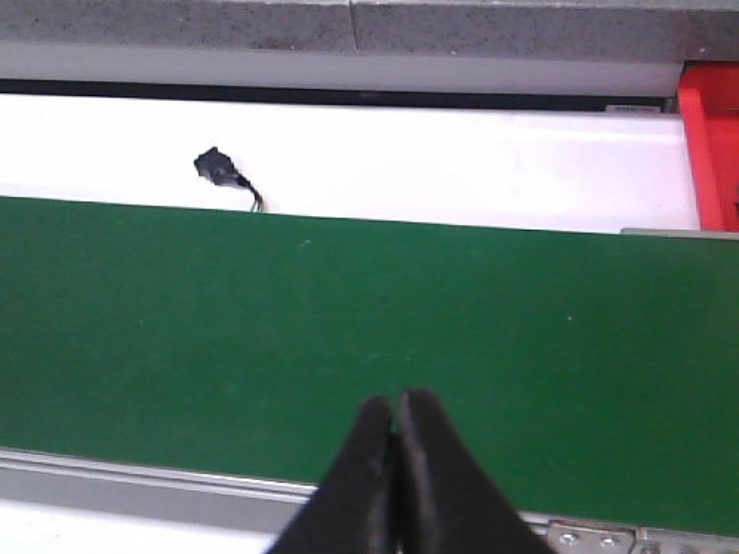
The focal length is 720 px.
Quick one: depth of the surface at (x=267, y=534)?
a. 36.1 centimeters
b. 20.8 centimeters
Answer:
a. 36.1 centimeters
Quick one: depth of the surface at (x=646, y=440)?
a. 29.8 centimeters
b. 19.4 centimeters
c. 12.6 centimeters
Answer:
a. 29.8 centimeters
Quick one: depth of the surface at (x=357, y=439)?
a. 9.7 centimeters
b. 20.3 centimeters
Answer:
a. 9.7 centimeters
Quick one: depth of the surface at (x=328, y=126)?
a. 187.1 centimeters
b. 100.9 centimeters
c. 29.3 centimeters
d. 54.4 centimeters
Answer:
d. 54.4 centimeters
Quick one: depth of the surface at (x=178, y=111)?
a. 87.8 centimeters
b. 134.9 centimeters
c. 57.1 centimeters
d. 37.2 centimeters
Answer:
c. 57.1 centimeters
